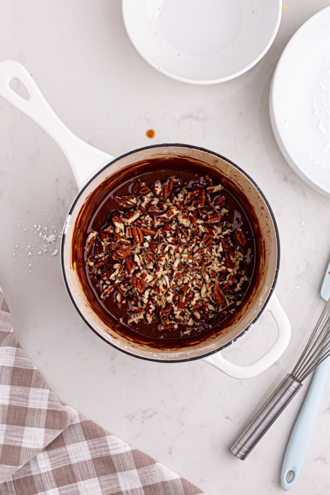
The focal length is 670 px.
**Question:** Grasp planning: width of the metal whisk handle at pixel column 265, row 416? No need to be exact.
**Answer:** ~2 centimetres

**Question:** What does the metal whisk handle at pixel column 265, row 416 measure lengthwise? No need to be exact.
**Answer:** ~10 centimetres

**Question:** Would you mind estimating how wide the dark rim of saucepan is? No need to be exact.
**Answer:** ~20 centimetres

